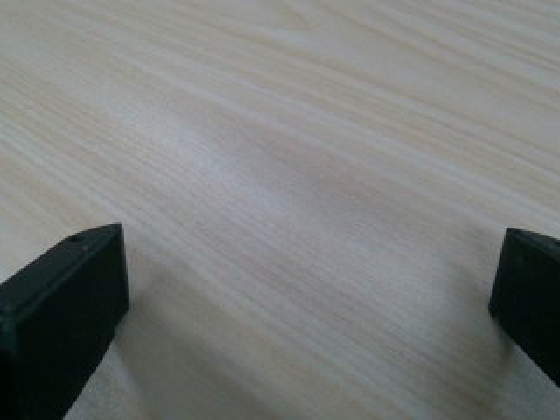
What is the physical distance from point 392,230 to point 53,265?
0.273ft

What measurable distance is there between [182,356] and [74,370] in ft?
0.105

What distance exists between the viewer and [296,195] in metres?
0.112

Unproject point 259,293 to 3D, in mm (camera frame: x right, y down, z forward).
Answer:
(-5, 21, 99)

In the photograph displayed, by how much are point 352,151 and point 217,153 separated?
42 millimetres

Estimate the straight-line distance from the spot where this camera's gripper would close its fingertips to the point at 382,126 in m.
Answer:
0.045

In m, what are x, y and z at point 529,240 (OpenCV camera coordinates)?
(0.048, 0.006, 0.074)

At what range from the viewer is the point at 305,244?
105 millimetres

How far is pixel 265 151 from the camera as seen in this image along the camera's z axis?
0.119 meters

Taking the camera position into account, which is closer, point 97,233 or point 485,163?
point 97,233

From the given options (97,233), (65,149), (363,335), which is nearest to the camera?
(97,233)

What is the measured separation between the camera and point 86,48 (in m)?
0.137

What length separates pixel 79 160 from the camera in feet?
0.378

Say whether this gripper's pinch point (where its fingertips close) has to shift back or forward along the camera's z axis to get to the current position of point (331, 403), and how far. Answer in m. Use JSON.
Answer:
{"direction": "back", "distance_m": 0.025}

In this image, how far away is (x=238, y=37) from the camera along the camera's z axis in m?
0.142

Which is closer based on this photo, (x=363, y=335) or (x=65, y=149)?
(x=363, y=335)

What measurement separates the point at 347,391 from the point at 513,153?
0.090m

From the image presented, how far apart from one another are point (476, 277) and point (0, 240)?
0.130 m

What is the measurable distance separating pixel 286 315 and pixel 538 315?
2.09 inches

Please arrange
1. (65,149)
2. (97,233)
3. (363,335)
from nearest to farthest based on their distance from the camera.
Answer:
(97,233) < (363,335) < (65,149)

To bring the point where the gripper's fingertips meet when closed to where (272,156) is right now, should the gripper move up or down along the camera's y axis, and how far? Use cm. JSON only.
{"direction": "up", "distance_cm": 2.3}

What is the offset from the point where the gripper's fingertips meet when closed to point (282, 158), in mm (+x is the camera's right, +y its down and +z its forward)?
(-5, -22, 5)

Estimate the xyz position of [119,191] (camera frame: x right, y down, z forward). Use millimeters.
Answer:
(-47, -5, 111)

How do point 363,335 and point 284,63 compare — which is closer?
point 363,335

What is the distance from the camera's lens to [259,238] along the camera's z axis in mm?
105

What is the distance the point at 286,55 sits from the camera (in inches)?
5.43

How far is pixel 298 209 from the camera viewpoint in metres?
0.110
